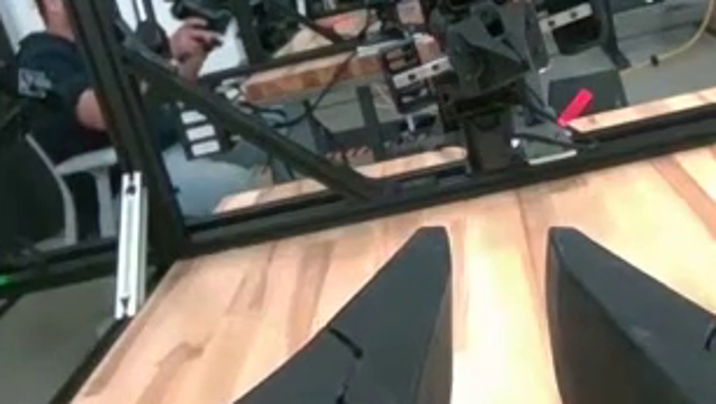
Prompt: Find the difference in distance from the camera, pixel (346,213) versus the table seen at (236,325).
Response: By about 14 cm.

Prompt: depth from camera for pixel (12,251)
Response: Roughly 94 cm.

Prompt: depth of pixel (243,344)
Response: Close to 63 cm.

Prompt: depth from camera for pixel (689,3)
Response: The depth is 438 cm.

